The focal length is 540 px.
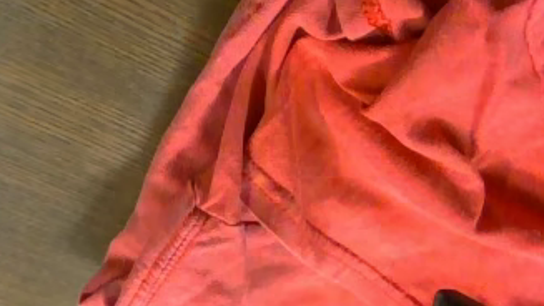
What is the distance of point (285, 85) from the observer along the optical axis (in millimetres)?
198

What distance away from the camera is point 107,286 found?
0.224 m

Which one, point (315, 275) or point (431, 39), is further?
point (315, 275)

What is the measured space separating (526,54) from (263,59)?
8.6 centimetres

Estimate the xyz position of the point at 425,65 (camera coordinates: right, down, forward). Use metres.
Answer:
(0.049, -0.029, 0.188)

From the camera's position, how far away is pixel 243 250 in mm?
218

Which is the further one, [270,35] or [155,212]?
[155,212]

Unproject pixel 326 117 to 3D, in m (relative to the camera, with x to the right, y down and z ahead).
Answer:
(0.019, -0.013, 0.199)

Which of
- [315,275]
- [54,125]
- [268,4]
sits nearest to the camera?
[268,4]

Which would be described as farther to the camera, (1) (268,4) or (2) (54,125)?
(2) (54,125)

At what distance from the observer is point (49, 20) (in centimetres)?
18.3

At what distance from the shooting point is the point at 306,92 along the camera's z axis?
0.649 ft

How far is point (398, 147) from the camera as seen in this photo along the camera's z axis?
203 mm

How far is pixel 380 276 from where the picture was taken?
231mm

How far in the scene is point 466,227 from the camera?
0.710ft

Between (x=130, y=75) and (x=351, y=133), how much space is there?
84 mm

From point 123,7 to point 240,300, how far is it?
0.422 feet

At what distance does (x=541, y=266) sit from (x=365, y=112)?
0.099 metres

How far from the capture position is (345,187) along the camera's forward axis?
0.208 meters

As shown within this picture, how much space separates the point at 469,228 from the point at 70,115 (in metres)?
0.156

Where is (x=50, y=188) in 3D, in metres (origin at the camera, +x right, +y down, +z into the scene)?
(-0.093, 0.015, 0.216)

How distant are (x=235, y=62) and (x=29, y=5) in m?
0.077

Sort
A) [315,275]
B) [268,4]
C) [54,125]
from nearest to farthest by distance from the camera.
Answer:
[268,4] < [54,125] < [315,275]
